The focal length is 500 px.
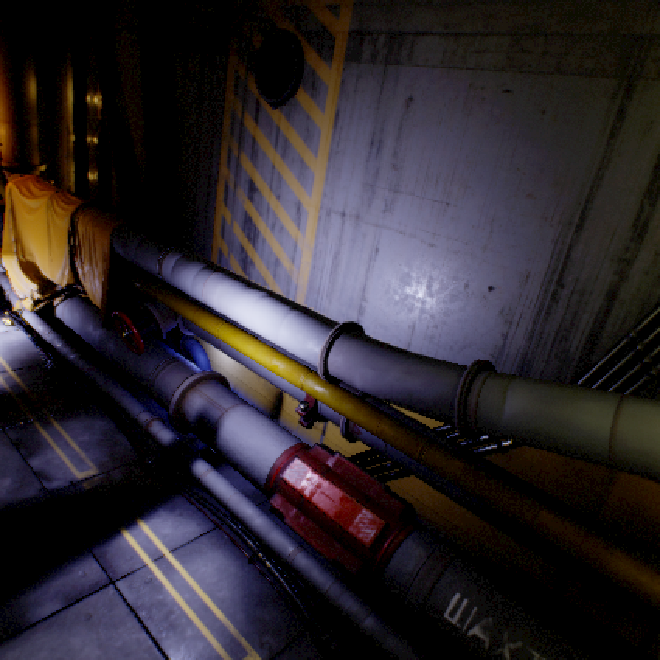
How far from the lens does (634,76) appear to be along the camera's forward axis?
150 inches

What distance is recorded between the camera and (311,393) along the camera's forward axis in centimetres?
513

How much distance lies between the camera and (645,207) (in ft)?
12.8

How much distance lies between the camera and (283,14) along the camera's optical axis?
600 cm

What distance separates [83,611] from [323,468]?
2552 mm

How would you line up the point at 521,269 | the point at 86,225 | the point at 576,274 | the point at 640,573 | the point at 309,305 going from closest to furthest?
1. the point at 640,573
2. the point at 576,274
3. the point at 521,269
4. the point at 309,305
5. the point at 86,225

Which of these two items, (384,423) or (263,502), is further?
(263,502)

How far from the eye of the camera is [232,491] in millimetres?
5507

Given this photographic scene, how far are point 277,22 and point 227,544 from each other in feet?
19.9

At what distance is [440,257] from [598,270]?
148 centimetres

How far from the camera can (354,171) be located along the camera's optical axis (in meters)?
5.67

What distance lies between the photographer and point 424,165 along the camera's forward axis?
508 cm

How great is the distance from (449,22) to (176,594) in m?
5.88

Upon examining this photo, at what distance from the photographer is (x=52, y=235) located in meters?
8.49

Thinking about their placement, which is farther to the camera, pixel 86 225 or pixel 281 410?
pixel 86 225

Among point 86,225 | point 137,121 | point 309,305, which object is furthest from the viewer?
point 137,121

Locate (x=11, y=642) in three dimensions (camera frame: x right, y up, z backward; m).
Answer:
(-2.55, -2.50, -3.89)

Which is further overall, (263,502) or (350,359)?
(263,502)

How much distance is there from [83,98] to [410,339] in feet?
26.8

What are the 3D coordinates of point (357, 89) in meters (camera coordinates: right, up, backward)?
(0.30, 2.62, -5.47)

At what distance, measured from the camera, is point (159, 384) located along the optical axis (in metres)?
6.90

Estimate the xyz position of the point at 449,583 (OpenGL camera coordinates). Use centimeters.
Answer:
(104, -221, -431)

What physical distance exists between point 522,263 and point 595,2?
2.05 meters
